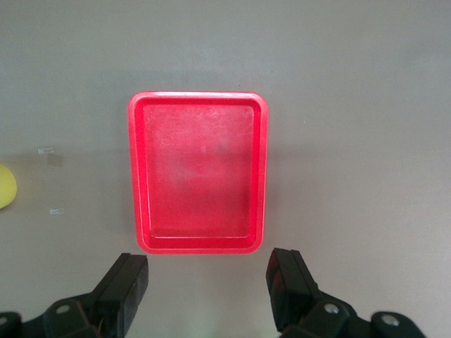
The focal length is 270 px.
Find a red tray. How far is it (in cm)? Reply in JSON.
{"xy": [198, 144], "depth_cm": 55.2}
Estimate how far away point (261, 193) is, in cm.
55.2
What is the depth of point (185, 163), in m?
0.561
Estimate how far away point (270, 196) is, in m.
0.584
